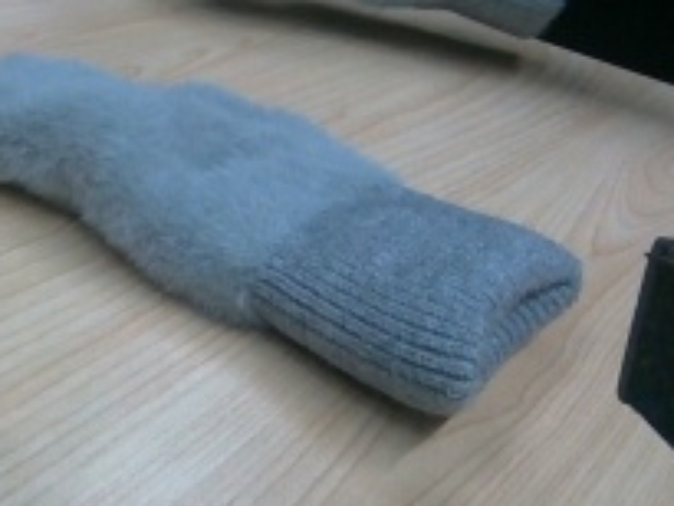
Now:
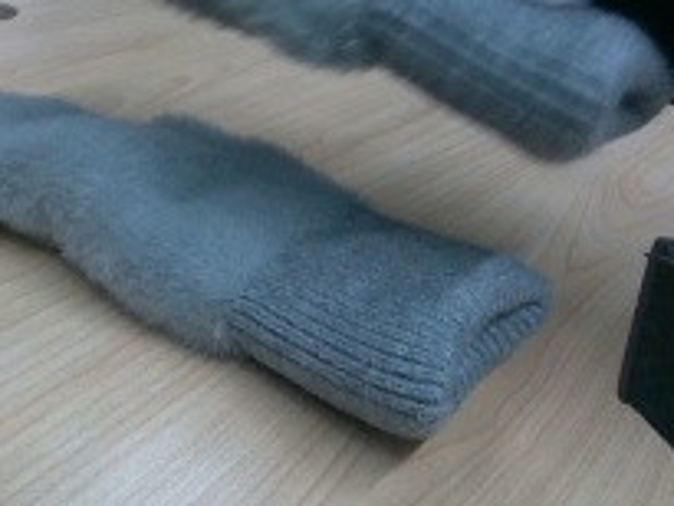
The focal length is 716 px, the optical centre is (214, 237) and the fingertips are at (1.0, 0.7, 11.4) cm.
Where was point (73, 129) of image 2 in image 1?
[95, 92]
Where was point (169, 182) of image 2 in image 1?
[192, 148]
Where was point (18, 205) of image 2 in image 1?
[37, 166]
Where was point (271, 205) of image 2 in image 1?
[296, 175]
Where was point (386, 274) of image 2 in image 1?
[416, 247]
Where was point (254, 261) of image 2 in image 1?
[280, 230]
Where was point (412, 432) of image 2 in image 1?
[439, 408]
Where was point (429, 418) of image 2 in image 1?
[457, 394]
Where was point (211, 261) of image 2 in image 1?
[235, 229]
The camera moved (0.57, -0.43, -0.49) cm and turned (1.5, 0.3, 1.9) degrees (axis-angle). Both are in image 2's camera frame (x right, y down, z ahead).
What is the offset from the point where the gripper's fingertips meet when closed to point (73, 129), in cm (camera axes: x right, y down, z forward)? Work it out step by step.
In image 1: (95, 92)
Lens distortion: small
Corrected for the turn = (95, 92) rotated by (-1.5, -0.3, -1.9) degrees = (87, 115)
Shift in x = 87 - 73 = 14 px
Pixels from centre = 87 - 214 = -127 px
Depth = (focal length × move right - pixels from centre × move ahead) / shift = (716 × 0.57 - (-127) × (-0.49)) / 14 = (408.12 - 62.23) / 14 = 345.89 / 14 = 24.7 cm
Right of the camera = (x - centre x) × depth / focal length = (73 - 214) × 24.7 / 716 = -4.9 cm
Down from the camera = (y - centre y) × depth / focal length = (129 - 237) × 24.7 / 716 = -3.7 cm
Offset = (right, down, depth) - fingertips = (-4.9, -3.7, 24.7) - (1.0, 0.7, 11.4) = (-5.9, -4.4, 13.3) cm
Would closing now pinch that exact spot? no
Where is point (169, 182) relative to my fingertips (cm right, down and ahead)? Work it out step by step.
In image 1: (192, 148)
Lens distortion: small
Corrected for the turn = (192, 148) rotated by (-1.5, -0.3, -1.9) degrees = (186, 168)
Shift in x = 186 - 169 = 17 px
Pixels from centre = 186 - 214 = -28 px
Depth = (focal length × move right - pixels from centre × move ahead) / shift = (716 × 0.57 - (-28) × (-0.49)) / 17 = (408.12 - 13.72) / 17 = 394.4 / 17 = 23.2 cm
Right of the camera = (x - centre x) × depth / focal length = (169 - 214) × 23.2 / 716 = -1.5 cm
Down from the camera = (y - centre y) × depth / focal length = (182 - 237) × 23.2 / 716 = -1.8 cm
Offset = (right, down, depth) - fingertips = (-1.5, -1.8, 23.2) - (1.0, 0.7, 11.4) = (-2.5, -2.5, 11.8) cm
Would closing now pinch that exact spot? no
